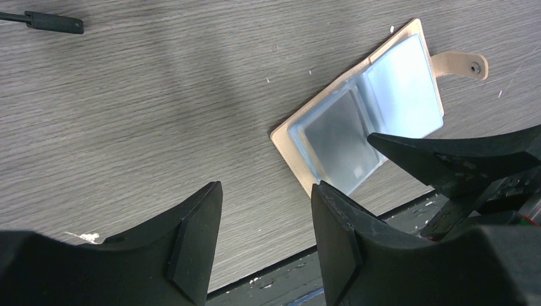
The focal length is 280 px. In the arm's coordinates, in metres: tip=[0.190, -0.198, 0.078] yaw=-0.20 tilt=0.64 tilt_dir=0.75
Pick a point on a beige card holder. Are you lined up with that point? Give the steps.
Beige card holder: pixel (464, 64)
Spot straight below the gripper: (230, 149)
Error right in the image ≈ 0.200 m
Error up in the image ≈ 0.059 m
Image right, in the arm's axes = (cos(yaw), sin(yaw)) = (cos(-0.20), sin(-0.20)) = (0.980, -0.199)
Image up, in the arm's axes = (-sin(yaw), cos(yaw)) = (0.199, 0.980)
Move = error right * image right + error up * image up = 0.200 * (0.980, -0.199) + 0.059 * (0.199, 0.980) = (0.208, 0.018) m
Target = tip + move = (0.190, -0.198) + (0.208, 0.018) = (0.398, -0.180) m
Length of the move = sqrt(0.208^2 + 0.018^2) = 0.209 m
Lined up (within 0.02 m)? 0.209 >= 0.02, so no
